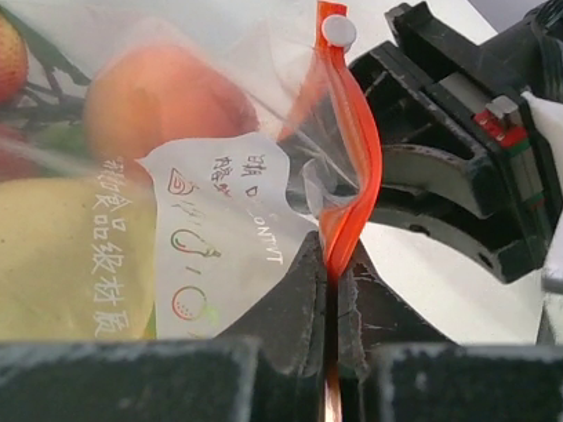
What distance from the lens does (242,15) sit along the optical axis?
1.260 ft

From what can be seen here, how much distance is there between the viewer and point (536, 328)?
17.00 inches

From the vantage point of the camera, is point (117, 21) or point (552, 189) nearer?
point (552, 189)

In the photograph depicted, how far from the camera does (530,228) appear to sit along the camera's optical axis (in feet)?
0.550

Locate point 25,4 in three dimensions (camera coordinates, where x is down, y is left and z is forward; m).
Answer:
(-0.114, 0.140, 0.305)

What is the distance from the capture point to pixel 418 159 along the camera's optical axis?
6.62 inches

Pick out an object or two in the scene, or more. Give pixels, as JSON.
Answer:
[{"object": "white label", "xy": [229, 222]}, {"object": "red-orange zip strip", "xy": [351, 144]}]

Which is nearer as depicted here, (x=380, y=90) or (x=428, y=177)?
(x=428, y=177)

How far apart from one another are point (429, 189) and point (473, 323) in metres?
0.259

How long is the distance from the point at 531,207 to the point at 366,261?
0.248 feet

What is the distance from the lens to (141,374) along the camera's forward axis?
35 millimetres

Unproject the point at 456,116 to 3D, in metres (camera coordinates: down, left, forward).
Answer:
(-0.030, -0.055, 0.162)

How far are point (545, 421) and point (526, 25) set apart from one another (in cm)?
18.9

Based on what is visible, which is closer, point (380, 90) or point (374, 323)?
point (374, 323)

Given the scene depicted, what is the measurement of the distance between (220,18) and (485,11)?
0.385 metres

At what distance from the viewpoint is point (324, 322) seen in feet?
0.295

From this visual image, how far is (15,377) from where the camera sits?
0.036 metres

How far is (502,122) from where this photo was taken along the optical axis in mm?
149
